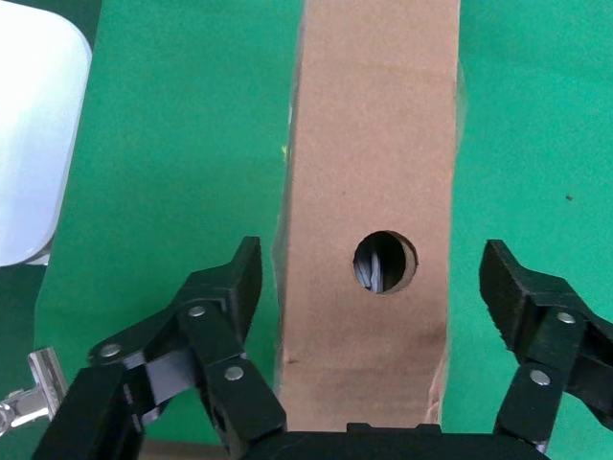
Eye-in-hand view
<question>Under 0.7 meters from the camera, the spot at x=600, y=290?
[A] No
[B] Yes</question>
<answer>B</answer>
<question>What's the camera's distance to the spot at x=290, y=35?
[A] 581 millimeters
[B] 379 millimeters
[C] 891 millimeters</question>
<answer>B</answer>
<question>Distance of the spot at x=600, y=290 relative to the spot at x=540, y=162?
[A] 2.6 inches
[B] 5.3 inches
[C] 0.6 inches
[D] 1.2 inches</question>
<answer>B</answer>
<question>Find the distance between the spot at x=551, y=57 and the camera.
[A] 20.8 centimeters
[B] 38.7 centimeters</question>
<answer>B</answer>
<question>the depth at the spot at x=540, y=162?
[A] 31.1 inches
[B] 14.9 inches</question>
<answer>B</answer>
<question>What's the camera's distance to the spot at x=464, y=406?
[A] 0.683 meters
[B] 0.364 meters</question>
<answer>B</answer>
